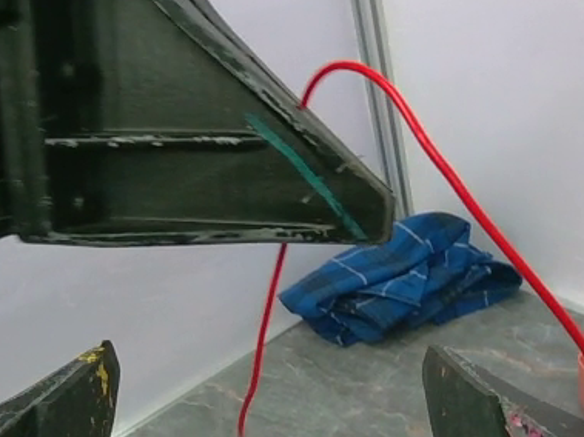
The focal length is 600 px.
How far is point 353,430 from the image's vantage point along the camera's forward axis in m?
0.649

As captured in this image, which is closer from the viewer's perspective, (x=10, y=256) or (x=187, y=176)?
(x=187, y=176)

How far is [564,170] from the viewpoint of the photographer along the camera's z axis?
2.320 ft

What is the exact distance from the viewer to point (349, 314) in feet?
2.492

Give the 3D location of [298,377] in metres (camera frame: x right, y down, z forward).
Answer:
(0.008, 0.202, 0.749)

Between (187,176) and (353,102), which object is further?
(353,102)

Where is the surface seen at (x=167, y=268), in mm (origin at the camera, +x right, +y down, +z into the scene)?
(-165, 67, 794)

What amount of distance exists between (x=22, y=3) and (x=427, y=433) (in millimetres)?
597

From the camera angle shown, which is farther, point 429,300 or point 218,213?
point 429,300

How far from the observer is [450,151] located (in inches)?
33.34

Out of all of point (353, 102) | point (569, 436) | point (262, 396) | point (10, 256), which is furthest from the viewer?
point (353, 102)

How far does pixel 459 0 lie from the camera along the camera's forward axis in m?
0.733

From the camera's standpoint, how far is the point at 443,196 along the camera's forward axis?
2.956 ft

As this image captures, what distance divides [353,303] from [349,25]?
38.5 cm

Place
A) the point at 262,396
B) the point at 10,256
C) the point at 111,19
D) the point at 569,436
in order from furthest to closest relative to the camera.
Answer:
the point at 262,396 > the point at 10,256 > the point at 111,19 > the point at 569,436

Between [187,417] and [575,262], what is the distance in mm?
519

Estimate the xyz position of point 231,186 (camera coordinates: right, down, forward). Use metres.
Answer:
(-0.014, -0.007, 0.146)

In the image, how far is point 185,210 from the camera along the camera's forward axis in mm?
148

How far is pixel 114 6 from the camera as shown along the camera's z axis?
0.140 m

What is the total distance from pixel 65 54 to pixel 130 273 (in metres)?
0.655

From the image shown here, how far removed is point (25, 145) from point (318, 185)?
67 mm

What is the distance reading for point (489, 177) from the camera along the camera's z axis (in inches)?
31.83
